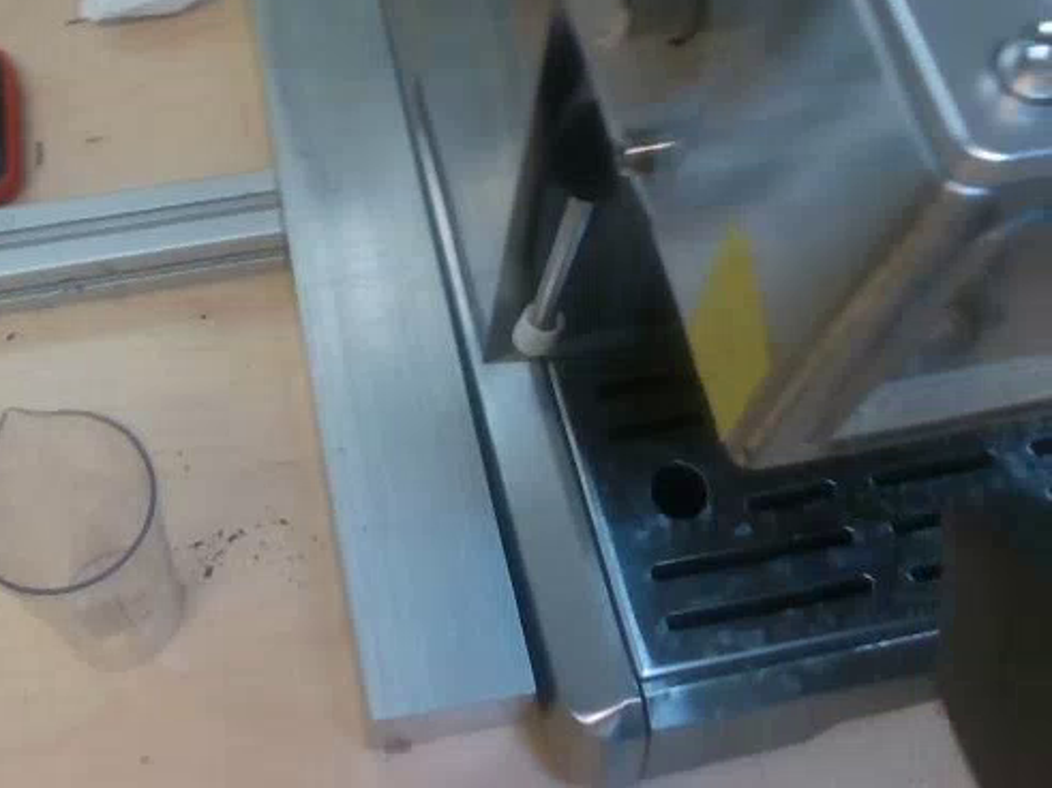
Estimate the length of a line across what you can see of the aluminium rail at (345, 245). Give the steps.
Actual size ≈ 5.1 cm
Endpoints: (289, 255), (429, 231)
Size in the image = √((429 − 289)² + (255 − 231)²) = 142 px
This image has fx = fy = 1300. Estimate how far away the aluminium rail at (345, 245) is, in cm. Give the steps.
Depth = focal length × actual size / size in the image = 1300 × 5.1 / 142 = 46.7 cm
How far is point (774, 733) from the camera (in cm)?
40.6
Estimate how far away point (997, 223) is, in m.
0.158
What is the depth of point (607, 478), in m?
0.417
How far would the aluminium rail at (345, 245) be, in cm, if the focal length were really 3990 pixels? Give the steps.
Depth = focal length × actual size / size in the image = 3990 × 5.1 / 142 = 143.3 cm
